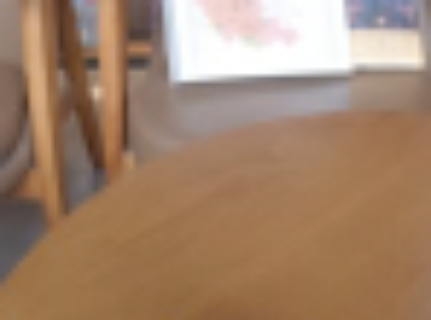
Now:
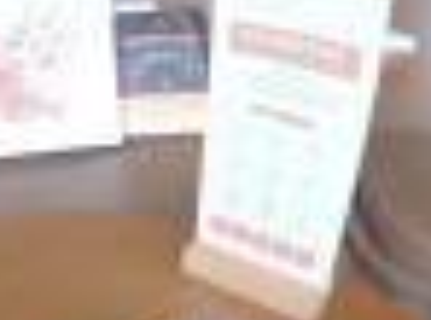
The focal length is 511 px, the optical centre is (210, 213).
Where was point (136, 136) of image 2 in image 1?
[362, 67]
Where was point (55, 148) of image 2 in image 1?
[293, 72]
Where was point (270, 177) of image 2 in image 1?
out of view
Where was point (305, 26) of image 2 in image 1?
out of view
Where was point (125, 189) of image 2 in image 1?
[377, 109]
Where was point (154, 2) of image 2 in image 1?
out of view
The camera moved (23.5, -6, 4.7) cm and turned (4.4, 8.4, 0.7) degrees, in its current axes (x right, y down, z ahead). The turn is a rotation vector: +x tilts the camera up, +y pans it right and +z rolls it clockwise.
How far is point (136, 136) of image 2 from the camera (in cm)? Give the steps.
Same point in image 1: (362, 67)
Lens distortion: too large to triangulate
Estimated depth ≈ 77.6 cm
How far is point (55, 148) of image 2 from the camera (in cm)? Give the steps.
Same point in image 1: (293, 72)
Lens distortion: too large to triangulate
Estimated depth ≈ 70.9 cm
